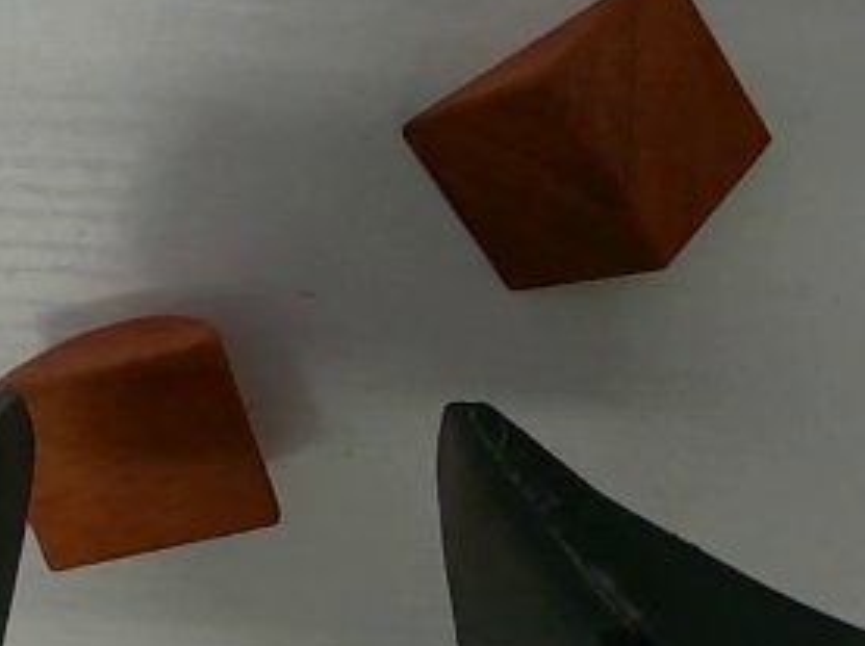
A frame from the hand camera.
how wide would u say the brown block seen at <585, 157> is
I need it in centimeters. Return JSON.
Answer:
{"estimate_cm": 4.0}
What is the true 3D distance from the brown block seen at <585, 157> to the wood block seen at <148, 460>, in centimeters? Return JSON.
Answer:
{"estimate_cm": 7.1}
